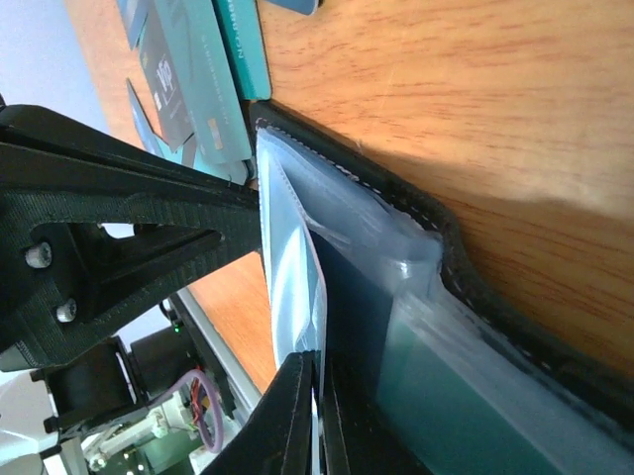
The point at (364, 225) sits 7cm from the camera.
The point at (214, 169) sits 16cm from the camera.
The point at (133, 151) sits 12cm from the camera.
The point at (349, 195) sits 8cm from the camera.
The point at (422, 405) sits 7cm from the camera.
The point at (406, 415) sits 7cm from the camera.
